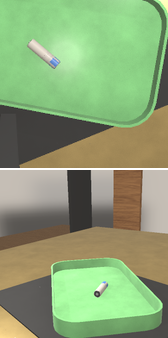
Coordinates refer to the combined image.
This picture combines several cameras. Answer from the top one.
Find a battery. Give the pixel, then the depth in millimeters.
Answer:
[43, 53], 446 millimeters

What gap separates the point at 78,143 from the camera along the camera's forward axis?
477 millimetres

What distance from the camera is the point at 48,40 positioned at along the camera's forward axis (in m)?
0.46

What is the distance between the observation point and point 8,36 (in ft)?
1.50

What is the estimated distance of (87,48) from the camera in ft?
1.51

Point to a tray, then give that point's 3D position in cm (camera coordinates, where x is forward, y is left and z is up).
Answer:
[72,28], at (45.9, 1.6, 7.8)
